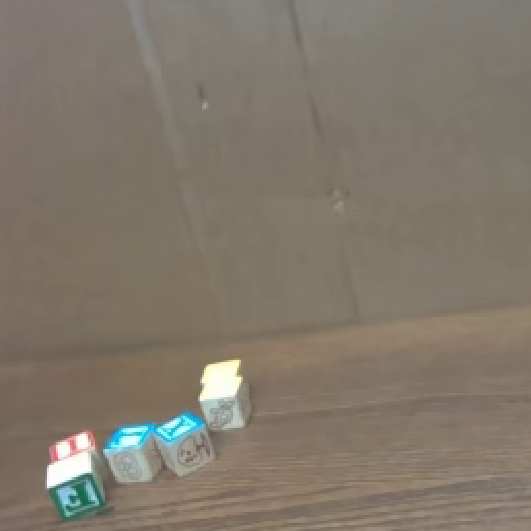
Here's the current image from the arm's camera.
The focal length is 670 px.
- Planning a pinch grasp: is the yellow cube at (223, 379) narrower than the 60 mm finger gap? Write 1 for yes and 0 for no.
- 1
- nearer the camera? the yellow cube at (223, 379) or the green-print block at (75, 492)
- The green-print block, I think.
